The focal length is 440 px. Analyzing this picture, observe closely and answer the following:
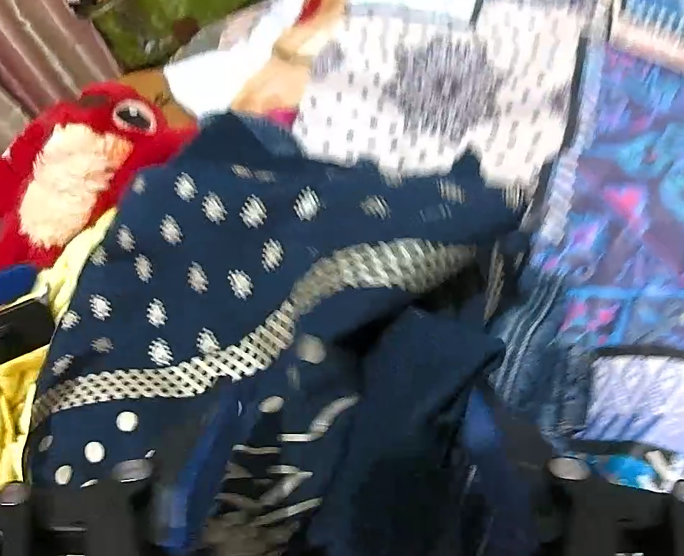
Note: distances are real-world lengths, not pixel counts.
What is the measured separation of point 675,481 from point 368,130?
324 millimetres

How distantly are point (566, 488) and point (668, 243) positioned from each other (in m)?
0.182

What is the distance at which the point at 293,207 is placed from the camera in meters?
0.181

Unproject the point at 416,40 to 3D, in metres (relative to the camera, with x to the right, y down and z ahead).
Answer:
(0.065, -0.208, 0.342)

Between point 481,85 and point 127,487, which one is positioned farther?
point 481,85

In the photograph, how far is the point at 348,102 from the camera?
0.353 metres

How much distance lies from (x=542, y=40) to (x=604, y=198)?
0.170 m

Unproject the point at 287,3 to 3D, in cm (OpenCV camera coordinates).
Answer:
(-10.2, -49.6, 68.5)

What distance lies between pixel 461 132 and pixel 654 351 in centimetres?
23.1

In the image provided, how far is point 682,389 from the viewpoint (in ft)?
0.455

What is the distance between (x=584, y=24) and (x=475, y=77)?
0.365 ft

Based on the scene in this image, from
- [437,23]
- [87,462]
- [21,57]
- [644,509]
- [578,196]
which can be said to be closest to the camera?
[644,509]

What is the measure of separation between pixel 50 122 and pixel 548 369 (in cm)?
56.7

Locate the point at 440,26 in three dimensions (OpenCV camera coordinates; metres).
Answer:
(0.087, -0.223, 0.339)

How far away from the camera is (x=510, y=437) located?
0.281 ft

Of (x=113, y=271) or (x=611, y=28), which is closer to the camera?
(x=113, y=271)

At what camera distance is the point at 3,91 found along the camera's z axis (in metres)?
1.105

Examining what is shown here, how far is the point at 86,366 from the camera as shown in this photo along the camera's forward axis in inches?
6.22

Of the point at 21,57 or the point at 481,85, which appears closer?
the point at 481,85

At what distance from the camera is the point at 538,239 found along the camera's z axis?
23.6 centimetres

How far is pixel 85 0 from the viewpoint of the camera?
1066mm

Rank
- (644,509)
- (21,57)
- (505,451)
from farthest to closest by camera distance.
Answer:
(21,57), (505,451), (644,509)

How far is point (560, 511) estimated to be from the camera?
6.6cm
